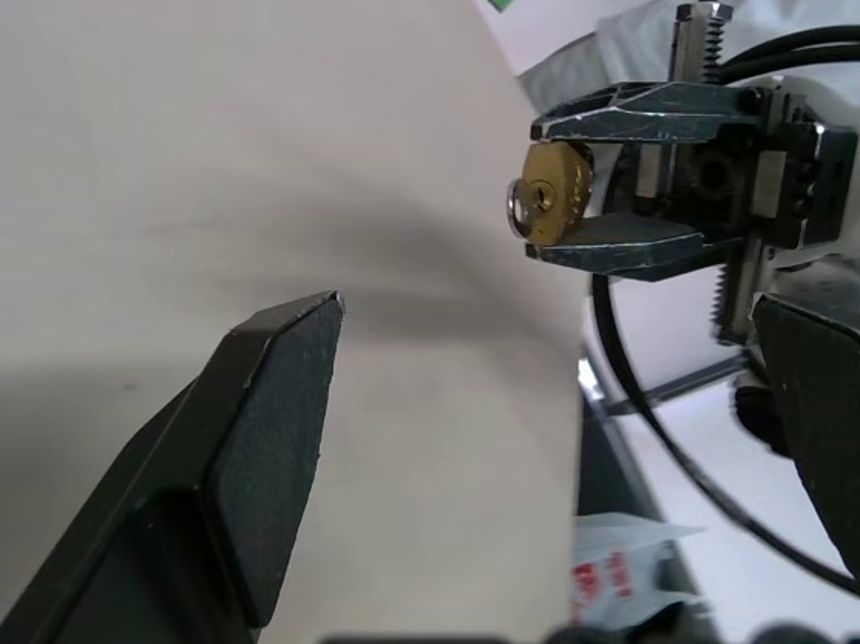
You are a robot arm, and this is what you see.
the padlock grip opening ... 1.7 centimetres.
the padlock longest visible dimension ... 2.5 centimetres.
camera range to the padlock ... 13.7 centimetres.
